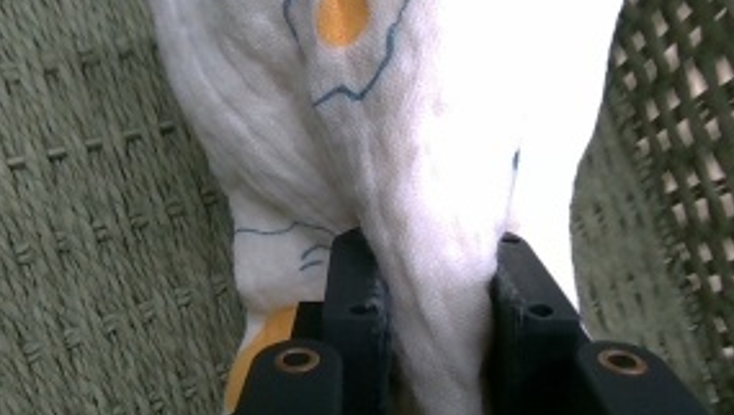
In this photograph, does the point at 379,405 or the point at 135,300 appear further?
the point at 135,300

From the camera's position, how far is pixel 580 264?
20.0cm

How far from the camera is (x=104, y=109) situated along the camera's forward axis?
6.55 inches

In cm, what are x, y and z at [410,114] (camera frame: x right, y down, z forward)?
(0.7, -1.4, 8.4)

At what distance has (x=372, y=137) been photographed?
8.6 centimetres

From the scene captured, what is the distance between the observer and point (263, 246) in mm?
121

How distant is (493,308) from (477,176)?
0.068 ft

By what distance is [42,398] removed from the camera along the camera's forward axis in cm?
15.1

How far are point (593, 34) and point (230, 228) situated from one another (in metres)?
0.113

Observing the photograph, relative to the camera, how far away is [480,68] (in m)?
0.086

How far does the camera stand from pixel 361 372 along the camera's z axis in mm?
78

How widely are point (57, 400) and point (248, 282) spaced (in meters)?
0.075

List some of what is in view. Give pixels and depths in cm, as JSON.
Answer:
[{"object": "cloth", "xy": [410, 122], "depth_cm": 8.4}]

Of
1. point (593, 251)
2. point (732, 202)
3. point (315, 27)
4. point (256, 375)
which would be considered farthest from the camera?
point (593, 251)

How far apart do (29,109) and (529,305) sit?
6.01 inches

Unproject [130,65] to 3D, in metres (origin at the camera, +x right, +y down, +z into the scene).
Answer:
(-0.071, -0.042, 0.171)

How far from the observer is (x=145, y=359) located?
0.522 feet

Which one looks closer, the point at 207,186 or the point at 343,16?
the point at 343,16
